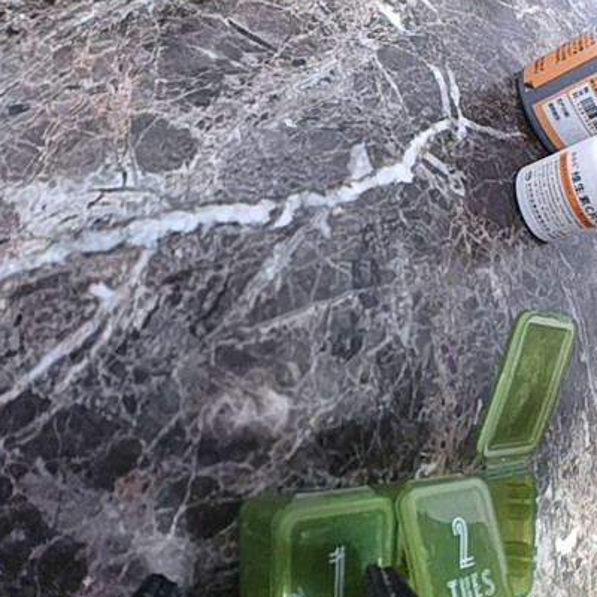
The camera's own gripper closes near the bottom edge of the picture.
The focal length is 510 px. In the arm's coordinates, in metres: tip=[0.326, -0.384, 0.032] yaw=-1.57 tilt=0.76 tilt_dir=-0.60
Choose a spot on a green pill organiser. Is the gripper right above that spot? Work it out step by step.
Green pill organiser: at (457, 536)
Where the gripper would land: (272, 594)
Error right in the image ≈ 0.039 m
Error up in the image ≈ 0.008 m
Image right, in the arm's axes = (cos(yaw), sin(yaw)) = (cos(-1.57), sin(-1.57)) = (0.001, -1.000)
Image up, in the arm's axes = (-sin(yaw), cos(yaw)) = (1.000, 0.001)
Move = error right × image right + error up × image up = 0.039 × (0.001, -1.000) + 0.008 × (1.000, 0.001) = (0.008, -0.039) m
New position = tip + move = (0.326, -0.384) + (0.008, -0.039) = (0.334, -0.423) m
Length of the move = √(0.008² + (-0.039)²) = 0.040 m
Lined up (within 0.02 m)? 0.040 ≥ 0.02, so no
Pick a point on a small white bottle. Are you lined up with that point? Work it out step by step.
Small white bottle: at (593, 185)
Where the gripper would land: (272, 594)
Error right in the image ≈ 0.117 m
Error up in the image ≈ 0.108 m
Image right, in the arm's axes = (cos(yaw), sin(yaw)) = (cos(-1.57), sin(-1.57)) = (0.001, -1.000)
Image up, in the arm's axes = (-sin(yaw), cos(yaw)) = (1.000, 0.001)
Move = error right × image right + error up × image up = 0.117 × (0.001, -1.000) + 0.108 × (1.000, 0.001) = (0.108, -0.117) m
New position = tip + move = (0.326, -0.384) + (0.108, -0.117) = (0.434, -0.501) m
Length of the move = √(0.108² + (-0.117)²) = 0.159 m
Lined up (within 0.02 m)? 0.159 ≥ 0.02, so no
